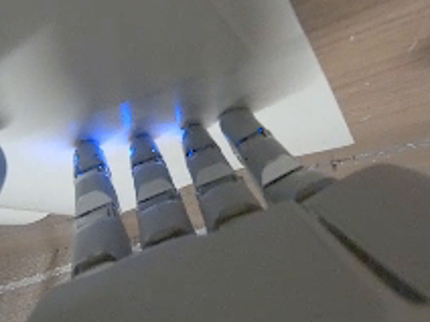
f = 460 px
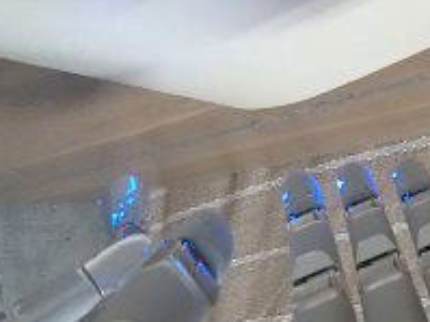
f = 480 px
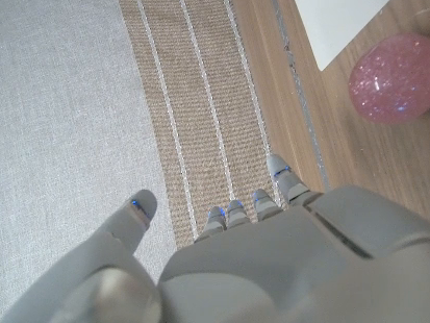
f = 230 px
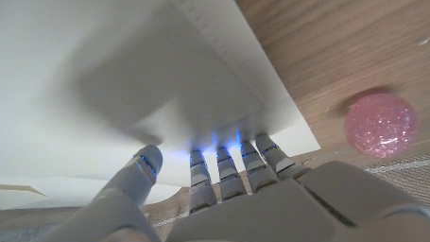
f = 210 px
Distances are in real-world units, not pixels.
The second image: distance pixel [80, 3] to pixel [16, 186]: 61.5 centimetres
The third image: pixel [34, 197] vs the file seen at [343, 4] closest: the file seen at [343, 4]
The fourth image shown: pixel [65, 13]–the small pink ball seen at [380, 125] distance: 16.2 centimetres
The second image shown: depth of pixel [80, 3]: 23.4 centimetres
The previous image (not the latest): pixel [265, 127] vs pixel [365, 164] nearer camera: pixel [365, 164]
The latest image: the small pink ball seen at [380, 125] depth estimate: 12.9 centimetres
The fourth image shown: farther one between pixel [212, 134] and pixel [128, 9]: pixel [212, 134]
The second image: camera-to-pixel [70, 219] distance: 109.5 centimetres
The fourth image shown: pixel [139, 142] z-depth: 14.6 centimetres
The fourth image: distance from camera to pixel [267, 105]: 12.9 centimetres
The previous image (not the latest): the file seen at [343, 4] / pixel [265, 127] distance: 40.1 centimetres
